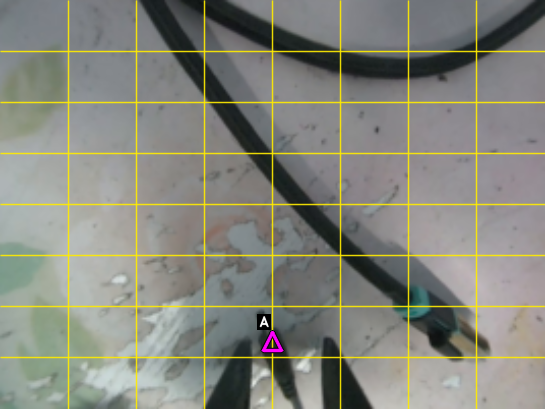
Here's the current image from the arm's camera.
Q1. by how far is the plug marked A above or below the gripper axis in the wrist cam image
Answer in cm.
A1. Target offset 0.1 cm up.

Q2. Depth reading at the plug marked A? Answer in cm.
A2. Close to 9.5 cm.

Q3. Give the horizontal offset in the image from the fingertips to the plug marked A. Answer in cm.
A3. My estimate is 0.4 cm to the left.

